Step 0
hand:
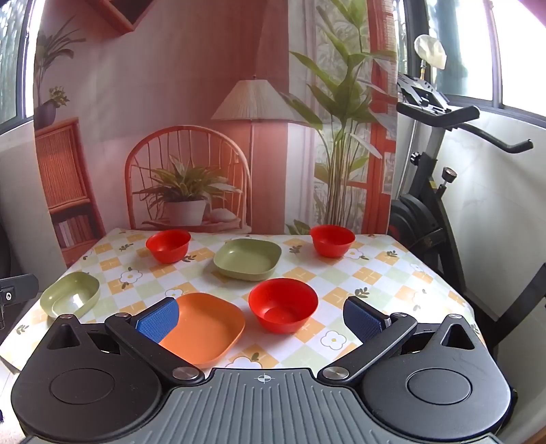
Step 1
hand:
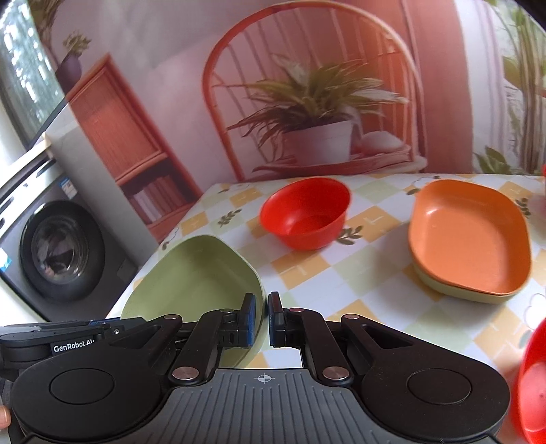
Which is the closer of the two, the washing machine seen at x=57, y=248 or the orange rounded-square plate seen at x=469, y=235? Closer: the orange rounded-square plate
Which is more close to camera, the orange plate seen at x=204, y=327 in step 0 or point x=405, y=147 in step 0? The orange plate seen at x=204, y=327 in step 0 is the nearer one.
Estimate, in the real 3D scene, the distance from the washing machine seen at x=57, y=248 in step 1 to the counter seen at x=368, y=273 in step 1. Around 144.1 cm, point to point.
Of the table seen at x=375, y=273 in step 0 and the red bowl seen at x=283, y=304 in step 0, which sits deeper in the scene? Looks like the table.
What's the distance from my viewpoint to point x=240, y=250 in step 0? It's about 64.2 cm away.
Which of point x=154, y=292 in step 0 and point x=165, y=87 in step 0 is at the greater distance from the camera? Point x=165, y=87 in step 0.
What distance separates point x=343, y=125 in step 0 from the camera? Close to 73.0 cm.
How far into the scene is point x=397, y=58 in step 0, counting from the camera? Approximately 62.0 cm.
